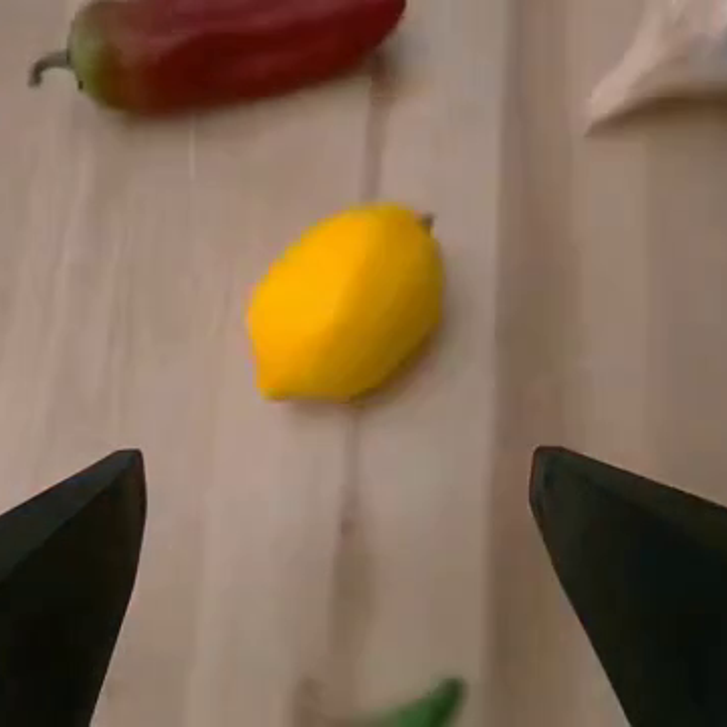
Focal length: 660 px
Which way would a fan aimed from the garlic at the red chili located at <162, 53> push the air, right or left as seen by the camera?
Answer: left
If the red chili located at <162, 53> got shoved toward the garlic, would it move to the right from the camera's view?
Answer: yes
